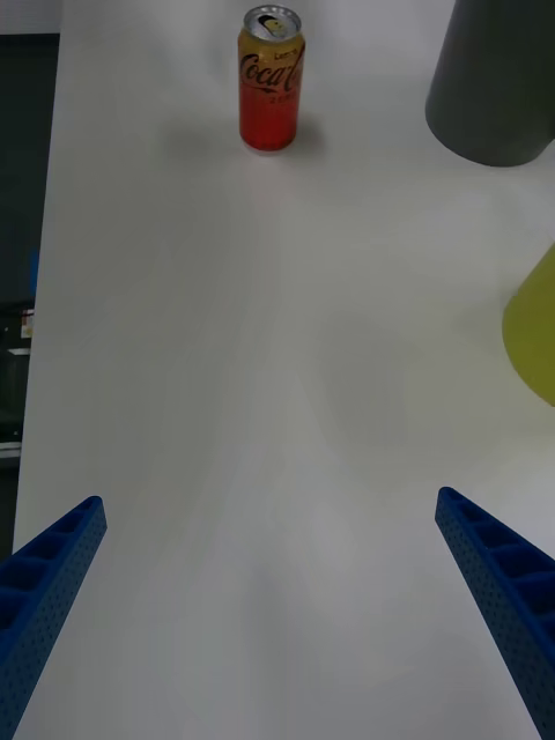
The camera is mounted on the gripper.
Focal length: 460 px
Checking: how far is the surface at (376,426) from my camera right now? No need to be exact. Answer: 15 inches
At what distance from the camera does the surface at (217,80) appear? No need to be exact. Answer: 20 inches
distance from camera to the surface at (327,305)? No need to be exact. Answer: 16 inches
Of the two, the surface at (27,126) and the surface at (94,616), which is closest to the camera? Answer: The surface at (94,616)
the surface at (19,147) further than 120 inches from cam
Answer yes or no. Answer: No
What distance separates the surface at (450,41) from the surface at (27,126)? No need to be exact. Answer: 66 inches
